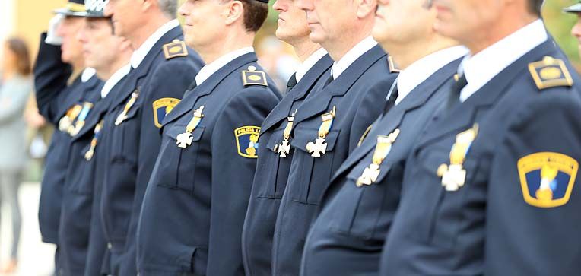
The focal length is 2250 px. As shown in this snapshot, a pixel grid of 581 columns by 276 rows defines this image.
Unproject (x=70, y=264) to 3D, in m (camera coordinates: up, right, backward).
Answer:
(-0.69, -1.20, -12.23)

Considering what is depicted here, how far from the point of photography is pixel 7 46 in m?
20.1

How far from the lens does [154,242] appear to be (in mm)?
9344

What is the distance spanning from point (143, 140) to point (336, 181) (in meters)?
3.98

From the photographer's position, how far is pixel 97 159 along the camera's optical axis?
37.7ft

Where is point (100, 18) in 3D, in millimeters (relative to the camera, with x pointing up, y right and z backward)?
(682, -1088, -12836)

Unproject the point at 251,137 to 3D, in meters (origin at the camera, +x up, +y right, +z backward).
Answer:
(0.00, -0.16, -9.26)

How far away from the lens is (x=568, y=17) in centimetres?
2756

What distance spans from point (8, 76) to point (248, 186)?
11910 millimetres

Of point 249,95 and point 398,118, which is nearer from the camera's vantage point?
point 398,118

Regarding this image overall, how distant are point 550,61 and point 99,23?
7.60m

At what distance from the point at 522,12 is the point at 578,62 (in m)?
21.5

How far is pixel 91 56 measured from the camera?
41.5ft

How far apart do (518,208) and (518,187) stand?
49 millimetres

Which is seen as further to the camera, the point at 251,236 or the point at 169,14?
the point at 169,14

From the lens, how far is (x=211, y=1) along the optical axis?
9.96 m

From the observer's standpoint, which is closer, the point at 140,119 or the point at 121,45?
the point at 140,119

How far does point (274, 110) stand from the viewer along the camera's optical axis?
8648 millimetres

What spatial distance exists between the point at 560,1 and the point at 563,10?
20299 mm

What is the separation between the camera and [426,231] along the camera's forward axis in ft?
17.8

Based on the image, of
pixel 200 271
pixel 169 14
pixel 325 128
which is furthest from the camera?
pixel 169 14

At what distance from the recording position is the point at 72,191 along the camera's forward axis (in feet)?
39.6

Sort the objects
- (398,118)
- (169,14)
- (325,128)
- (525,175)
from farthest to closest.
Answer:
(169,14), (325,128), (398,118), (525,175)
